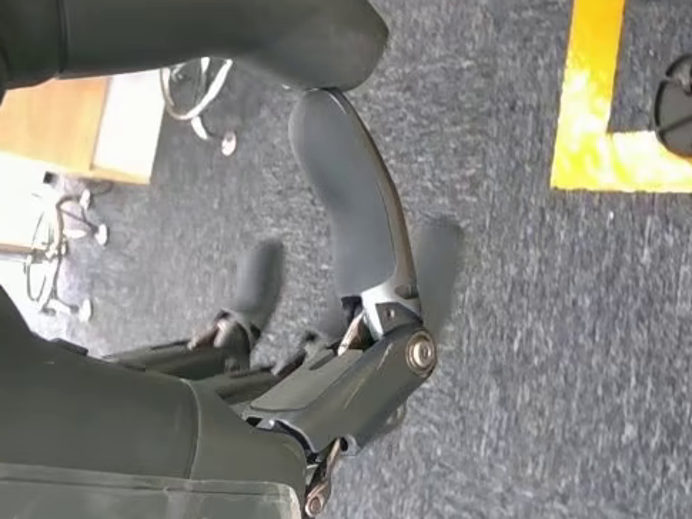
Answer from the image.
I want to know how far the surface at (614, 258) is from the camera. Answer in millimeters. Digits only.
468
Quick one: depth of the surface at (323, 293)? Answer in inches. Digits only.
28.3
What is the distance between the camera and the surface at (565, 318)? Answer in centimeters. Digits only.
49.1
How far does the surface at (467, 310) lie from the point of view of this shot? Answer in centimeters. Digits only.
56.3
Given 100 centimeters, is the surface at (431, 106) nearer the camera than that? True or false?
True.
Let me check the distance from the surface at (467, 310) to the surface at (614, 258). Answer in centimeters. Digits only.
14.4
